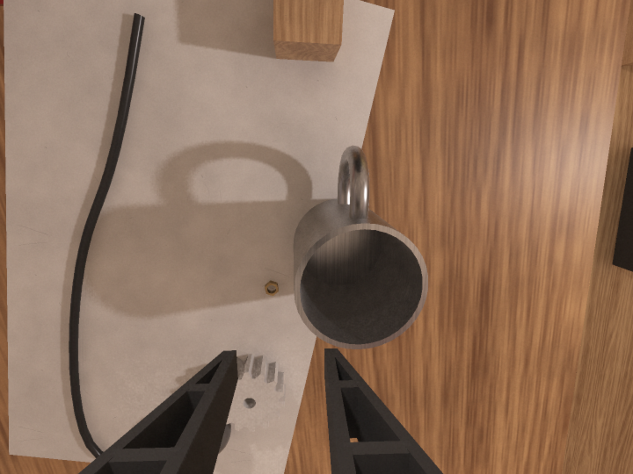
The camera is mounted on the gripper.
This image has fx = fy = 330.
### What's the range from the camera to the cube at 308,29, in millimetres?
About 178 mm

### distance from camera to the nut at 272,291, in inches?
About 10.0 in

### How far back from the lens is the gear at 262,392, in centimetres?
About 25.0 cm

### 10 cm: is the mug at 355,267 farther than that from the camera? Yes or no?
Yes

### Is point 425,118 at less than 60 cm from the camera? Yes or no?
Yes

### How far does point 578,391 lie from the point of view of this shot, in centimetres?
About 148.8 cm

